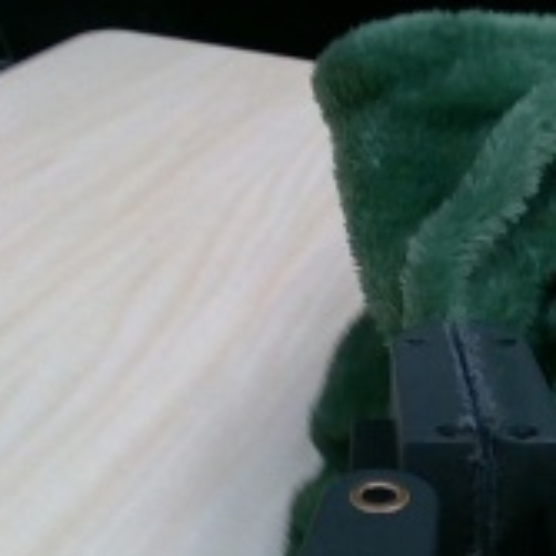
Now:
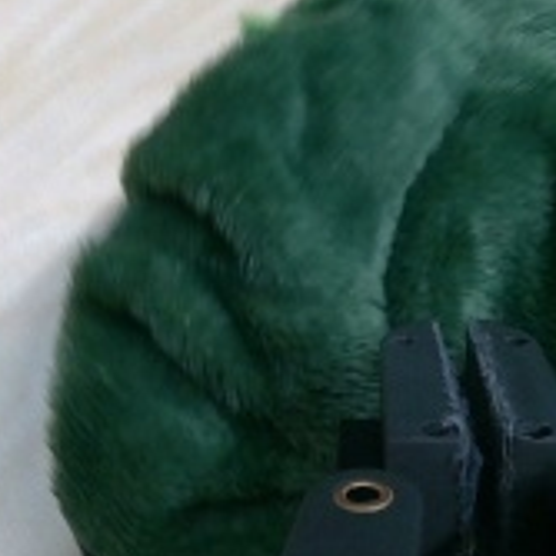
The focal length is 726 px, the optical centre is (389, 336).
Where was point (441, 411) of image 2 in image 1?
on the gripper
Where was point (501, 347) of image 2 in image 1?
on the gripper
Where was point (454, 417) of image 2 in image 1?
on the gripper
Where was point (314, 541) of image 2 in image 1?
on the gripper
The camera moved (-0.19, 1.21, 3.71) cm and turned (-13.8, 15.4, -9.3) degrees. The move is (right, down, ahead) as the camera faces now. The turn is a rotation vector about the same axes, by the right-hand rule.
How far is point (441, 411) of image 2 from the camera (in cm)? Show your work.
Same point in image 1: it moves with the camera, so can't triangulate
Depth by eye ~ 8.3 cm
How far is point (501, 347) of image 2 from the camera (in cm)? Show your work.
Same point in image 1: it moves with the camera, so can't triangulate
Depth by eye ~ 9.7 cm
